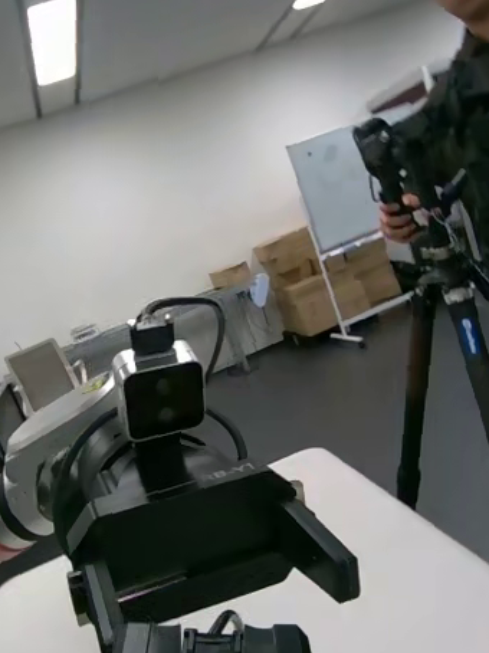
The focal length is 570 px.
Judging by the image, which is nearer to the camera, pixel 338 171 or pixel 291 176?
pixel 338 171

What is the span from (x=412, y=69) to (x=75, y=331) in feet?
14.296

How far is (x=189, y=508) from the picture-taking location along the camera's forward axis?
26.6 cm

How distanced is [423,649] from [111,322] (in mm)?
4945

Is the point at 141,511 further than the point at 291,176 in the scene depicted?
No

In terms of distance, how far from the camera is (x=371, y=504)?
924 mm

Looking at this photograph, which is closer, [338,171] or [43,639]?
[43,639]

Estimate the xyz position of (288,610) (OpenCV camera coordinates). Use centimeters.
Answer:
(5.8, 37.8, 72.7)

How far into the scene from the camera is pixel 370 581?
2.406ft

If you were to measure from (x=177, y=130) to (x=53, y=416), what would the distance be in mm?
5430

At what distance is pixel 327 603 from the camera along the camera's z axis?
71.7 cm

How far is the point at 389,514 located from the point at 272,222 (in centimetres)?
501.0

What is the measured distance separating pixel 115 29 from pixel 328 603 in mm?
4398

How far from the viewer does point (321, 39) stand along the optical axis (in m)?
5.869

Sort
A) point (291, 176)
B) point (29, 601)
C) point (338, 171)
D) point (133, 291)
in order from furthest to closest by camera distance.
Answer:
point (291, 176), point (133, 291), point (338, 171), point (29, 601)

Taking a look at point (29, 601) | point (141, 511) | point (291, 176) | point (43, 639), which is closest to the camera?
point (141, 511)

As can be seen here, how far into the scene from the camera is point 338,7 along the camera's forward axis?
5578 millimetres

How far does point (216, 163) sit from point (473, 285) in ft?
15.965

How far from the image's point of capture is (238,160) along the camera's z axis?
5.631 m

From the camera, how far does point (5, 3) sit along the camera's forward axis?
3.326 metres

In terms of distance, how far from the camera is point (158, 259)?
5.408 meters

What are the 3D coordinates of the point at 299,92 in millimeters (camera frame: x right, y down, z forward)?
(544, -2318, 5808)

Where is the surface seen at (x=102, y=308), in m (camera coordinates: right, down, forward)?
(-1.333, -0.166, 5.289)
